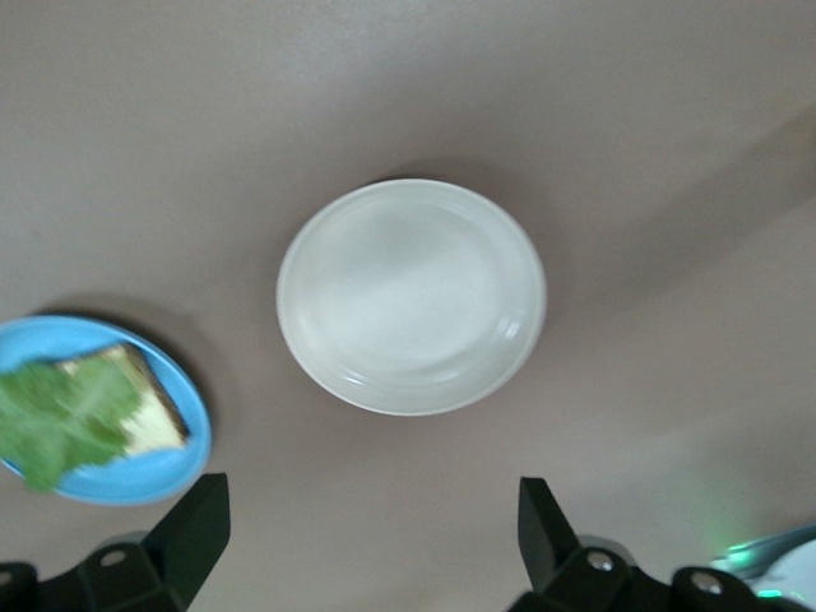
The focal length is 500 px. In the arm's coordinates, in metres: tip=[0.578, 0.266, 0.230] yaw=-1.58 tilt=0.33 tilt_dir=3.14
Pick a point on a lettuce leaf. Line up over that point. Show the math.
Lettuce leaf: pixel (60, 417)
Going straight down, the gripper lands at: (391, 253)
Offset right in the picture: about -0.275 m
Offset up in the picture: about -0.127 m
Picture right, in the arm's axes = (cos(yaw), sin(yaw)) = (cos(-1.58), sin(-1.58)) = (-0.009, -1.000)
Picture up, in the arm's axes = (-sin(yaw), cos(yaw)) = (1.000, -0.009)
Move = offset right * picture right + offset up * picture up = -0.275 * (-0.009, -1.000) + (-0.127) * (1.000, -0.009) = (-0.125, 0.276) m
New position = tip + move = (0.578, 0.266) + (-0.125, 0.276) = (0.453, 0.542) m
Distance to move = sqrt((-0.125)^2 + 0.276^2) = 0.303 m
Lined up before moving (within 0.02 m)? 0.303 >= 0.02, so no
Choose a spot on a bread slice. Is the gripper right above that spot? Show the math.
Bread slice: pixel (157, 427)
Going straight down, the gripper lands at: (391, 253)
Offset right in the picture: about -0.207 m
Offset up in the picture: about -0.151 m
Picture right, in the arm's axes = (cos(yaw), sin(yaw)) = (cos(-1.58), sin(-1.58)) = (-0.009, -1.000)
Picture up, in the arm's axes = (-sin(yaw), cos(yaw)) = (1.000, -0.009)
Move = offset right * picture right + offset up * picture up = -0.207 * (-0.009, -1.000) + (-0.151) * (1.000, -0.009) = (-0.149, 0.208) m
New position = tip + move = (0.578, 0.266) + (-0.149, 0.208) = (0.429, 0.474) m
Distance to move = sqrt((-0.149)^2 + 0.208^2) = 0.256 m
Lined up (within 0.02 m)? 0.256 >= 0.02, so no
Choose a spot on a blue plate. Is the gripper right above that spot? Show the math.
Blue plate: pixel (143, 478)
Going straight down, the gripper lands at: (391, 253)
Offset right in the picture: about -0.239 m
Offset up in the picture: about -0.215 m
Picture right, in the arm's axes = (cos(yaw), sin(yaw)) = (cos(-1.58), sin(-1.58)) = (-0.009, -1.000)
Picture up, in the arm's axes = (-sin(yaw), cos(yaw)) = (1.000, -0.009)
Move = offset right * picture right + offset up * picture up = -0.239 * (-0.009, -1.000) + (-0.215) * (1.000, -0.009) = (-0.213, 0.241) m
New position = tip + move = (0.578, 0.266) + (-0.213, 0.241) = (0.365, 0.507) m
Distance to move = sqrt((-0.213)^2 + 0.241^2) = 0.322 m
Lined up (within 0.02 m)? 0.322 >= 0.02, so no
